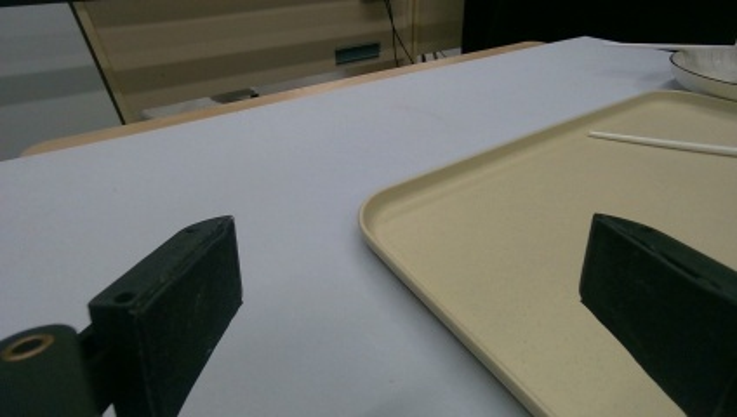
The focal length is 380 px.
[request] Camera distance of the spot at pixel (79, 237)? Answer in a sentence.
[reply] Along the camera's viewing axis, the spot at pixel (79, 237) is 233 mm out.
[request] Going by depth from the camera, is the spot at pixel (75, 82) the nearer one relative to the spot at pixel (633, 169)? True or false?
[reply] false
[request] How far is the spot at pixel (186, 40) from where the picture was taken? Answer in a sentence.
[reply] The camera sees the spot at pixel (186, 40) at a depth of 1155 mm.
[request] Please estimate how far the spot at pixel (529, 56) lies from the spot at pixel (633, 169). Answer in a sentence.
[reply] As the crow flies, the spot at pixel (529, 56) to the spot at pixel (633, 169) is 327 mm.
